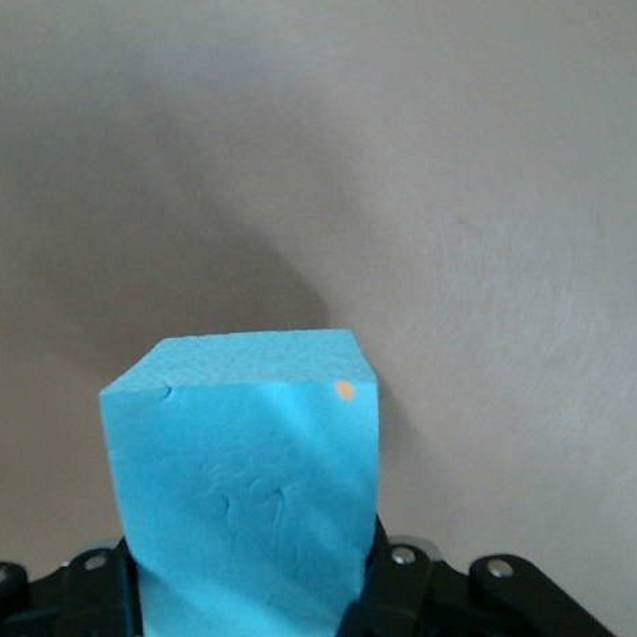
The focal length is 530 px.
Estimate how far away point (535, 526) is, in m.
0.20
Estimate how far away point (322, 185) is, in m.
0.18
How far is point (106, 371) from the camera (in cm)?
20.3
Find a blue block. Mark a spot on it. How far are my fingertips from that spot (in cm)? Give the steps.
Where the fingertips would meet: at (263, 504), depth ≈ 16.4 cm
Blue block: at (242, 436), depth ≈ 10.5 cm
Forward = object depth - fingertip depth = 10.5 - 16.4 = -5.9 cm
Right of the fingertips ≈ 0.0 cm
Down from the fingertips ≈ -3.5 cm
Distance = sqrt(forward^2 + right^2 + down^2) = sqrt((-5.9)^2 + 0.0^2 + (-3.5)^2) = 6.9 cm
